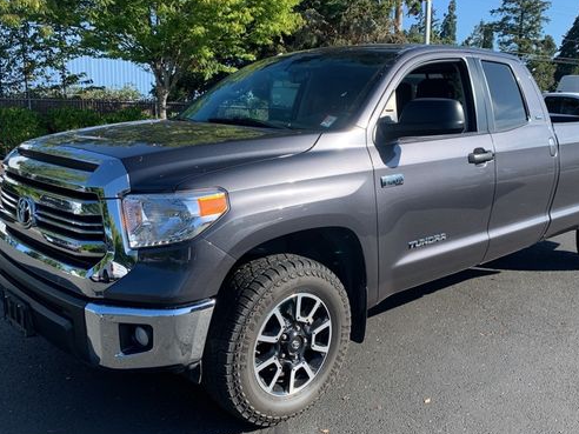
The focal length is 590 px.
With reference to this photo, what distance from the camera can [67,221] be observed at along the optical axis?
9.19 feet

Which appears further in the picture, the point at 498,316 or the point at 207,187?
the point at 498,316

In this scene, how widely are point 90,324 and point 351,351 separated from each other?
75.6 inches

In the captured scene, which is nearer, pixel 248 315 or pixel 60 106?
pixel 248 315

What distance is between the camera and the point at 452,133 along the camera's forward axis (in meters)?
3.84

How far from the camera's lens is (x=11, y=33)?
1733 cm

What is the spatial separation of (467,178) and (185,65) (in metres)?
13.1

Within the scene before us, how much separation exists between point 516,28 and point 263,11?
6119cm

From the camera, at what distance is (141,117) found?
1556 centimetres

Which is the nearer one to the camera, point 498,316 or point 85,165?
point 85,165

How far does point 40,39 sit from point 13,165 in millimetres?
15096

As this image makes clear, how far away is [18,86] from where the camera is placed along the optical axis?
1789 centimetres

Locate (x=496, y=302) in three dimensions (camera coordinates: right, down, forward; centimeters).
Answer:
(173, 72, 488)

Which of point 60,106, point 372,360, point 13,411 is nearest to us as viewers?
point 13,411

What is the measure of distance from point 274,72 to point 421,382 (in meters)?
2.33

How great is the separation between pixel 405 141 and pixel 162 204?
1.57 meters

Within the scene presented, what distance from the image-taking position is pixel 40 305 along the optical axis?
291 centimetres

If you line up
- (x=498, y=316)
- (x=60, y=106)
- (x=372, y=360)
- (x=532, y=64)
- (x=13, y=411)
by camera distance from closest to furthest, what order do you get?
(x=13, y=411) → (x=372, y=360) → (x=498, y=316) → (x=60, y=106) → (x=532, y=64)

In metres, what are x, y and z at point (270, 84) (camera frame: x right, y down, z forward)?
(-0.13, -0.92, 4.12)

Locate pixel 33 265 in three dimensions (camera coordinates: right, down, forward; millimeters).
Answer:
(-1277, 241, 2997)

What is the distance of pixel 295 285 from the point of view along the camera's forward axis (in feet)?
9.54

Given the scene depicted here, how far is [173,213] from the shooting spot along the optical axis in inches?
102

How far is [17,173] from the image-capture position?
3263 mm
